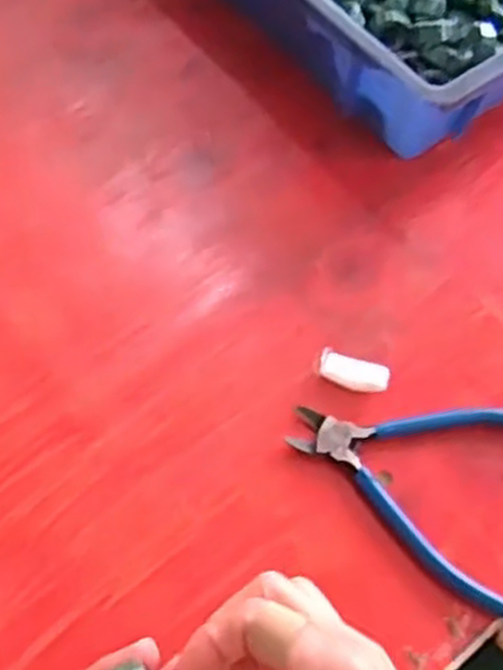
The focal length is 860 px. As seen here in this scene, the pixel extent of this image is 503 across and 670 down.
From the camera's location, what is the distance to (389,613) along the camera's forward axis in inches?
18.05

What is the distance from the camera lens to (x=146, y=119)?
0.604m

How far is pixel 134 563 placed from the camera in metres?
0.454

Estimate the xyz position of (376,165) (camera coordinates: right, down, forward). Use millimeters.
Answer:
(85, -117, 597)

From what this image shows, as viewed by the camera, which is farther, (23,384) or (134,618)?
(23,384)

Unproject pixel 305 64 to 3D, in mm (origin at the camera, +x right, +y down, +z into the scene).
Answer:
(39, -196, 626)

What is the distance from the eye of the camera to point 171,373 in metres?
0.505

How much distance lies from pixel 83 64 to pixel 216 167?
5.18 inches

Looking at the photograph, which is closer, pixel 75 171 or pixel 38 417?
pixel 38 417

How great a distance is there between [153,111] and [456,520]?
0.342 m

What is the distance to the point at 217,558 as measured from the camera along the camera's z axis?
45.8 cm

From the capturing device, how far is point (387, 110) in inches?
22.86

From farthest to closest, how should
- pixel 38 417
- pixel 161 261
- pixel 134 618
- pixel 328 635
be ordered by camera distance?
pixel 161 261, pixel 38 417, pixel 134 618, pixel 328 635

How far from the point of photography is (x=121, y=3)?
0.657 metres

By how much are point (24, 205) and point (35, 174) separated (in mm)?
24

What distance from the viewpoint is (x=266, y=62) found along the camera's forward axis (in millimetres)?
637

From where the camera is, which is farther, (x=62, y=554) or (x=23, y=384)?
(x=23, y=384)

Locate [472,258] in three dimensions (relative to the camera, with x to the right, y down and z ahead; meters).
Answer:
(0.142, -0.049, 0.563)

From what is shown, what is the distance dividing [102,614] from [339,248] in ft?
0.877

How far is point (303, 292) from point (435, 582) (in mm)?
187

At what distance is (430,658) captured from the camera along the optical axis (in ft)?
1.479

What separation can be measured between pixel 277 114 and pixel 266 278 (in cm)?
14.3

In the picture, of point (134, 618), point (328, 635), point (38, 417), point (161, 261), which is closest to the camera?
point (328, 635)
